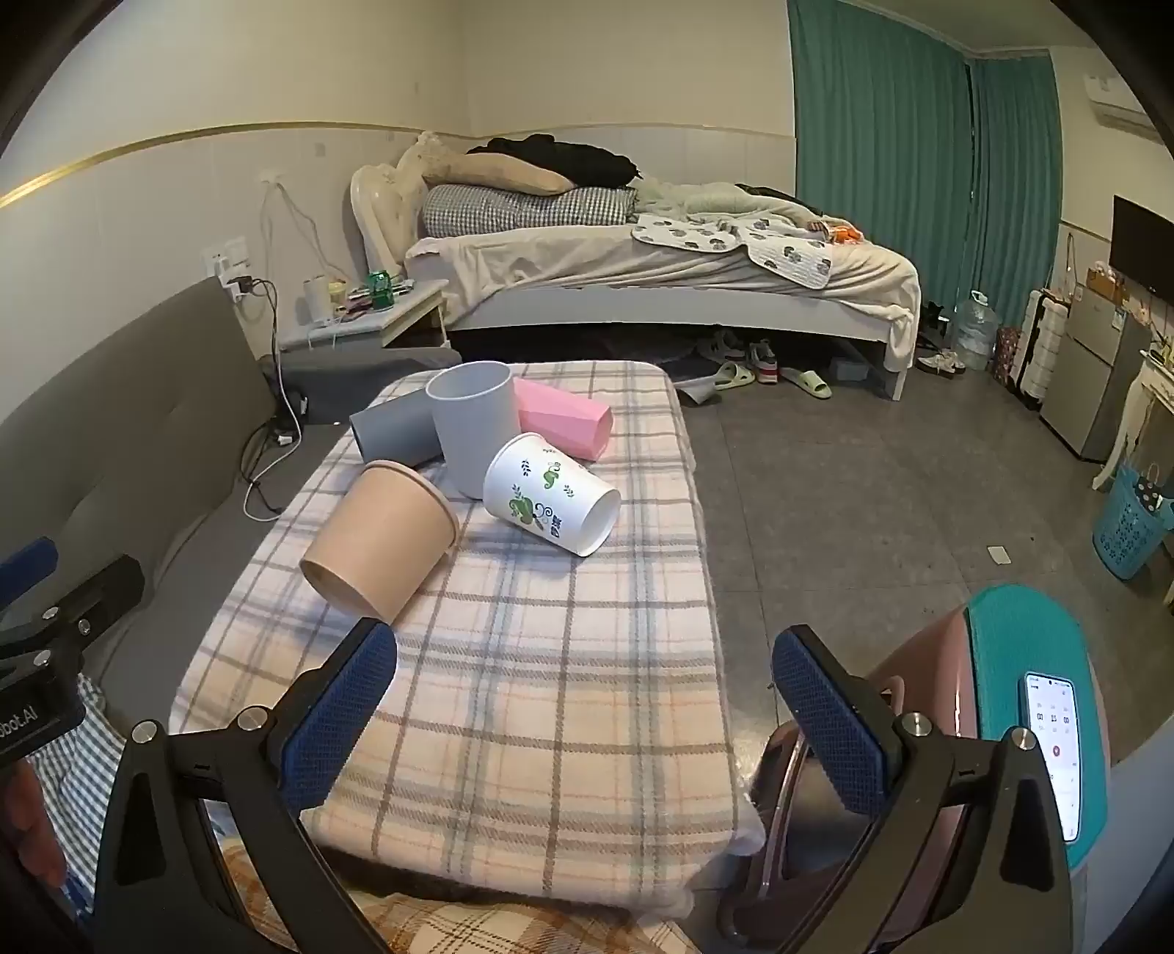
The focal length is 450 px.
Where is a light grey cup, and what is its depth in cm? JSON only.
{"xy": [475, 409], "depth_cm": 32.6}
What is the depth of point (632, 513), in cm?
36.0
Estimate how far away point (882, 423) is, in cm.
141.9
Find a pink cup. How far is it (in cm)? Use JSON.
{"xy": [577, 422], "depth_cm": 39.4}
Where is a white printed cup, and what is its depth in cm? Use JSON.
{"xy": [536, 488], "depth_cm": 30.6}
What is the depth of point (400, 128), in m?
1.45
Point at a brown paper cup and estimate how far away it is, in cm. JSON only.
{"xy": [393, 525], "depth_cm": 26.5}
